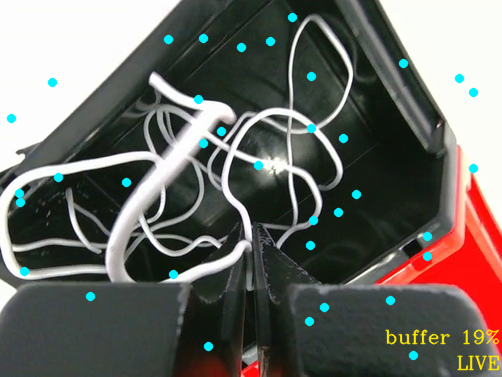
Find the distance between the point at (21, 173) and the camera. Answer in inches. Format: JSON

{"estimate_in": 3.9}

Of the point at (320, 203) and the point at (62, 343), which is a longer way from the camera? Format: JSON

{"estimate": "point at (320, 203)"}

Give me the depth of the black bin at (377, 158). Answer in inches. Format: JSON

{"estimate_in": 6.8}

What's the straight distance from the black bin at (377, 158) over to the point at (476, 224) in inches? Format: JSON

{"estimate_in": 2.4}

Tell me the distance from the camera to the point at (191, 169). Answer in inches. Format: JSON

{"estimate_in": 7.1}

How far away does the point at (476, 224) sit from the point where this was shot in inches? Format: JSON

{"estimate_in": 6.3}

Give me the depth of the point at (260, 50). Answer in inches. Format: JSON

{"estimate_in": 6.2}

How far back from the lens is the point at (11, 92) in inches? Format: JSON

{"estimate_in": 6.3}

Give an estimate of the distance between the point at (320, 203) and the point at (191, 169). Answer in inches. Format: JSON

{"estimate_in": 3.0}

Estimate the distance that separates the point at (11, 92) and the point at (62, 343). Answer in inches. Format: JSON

{"estimate_in": 7.1}

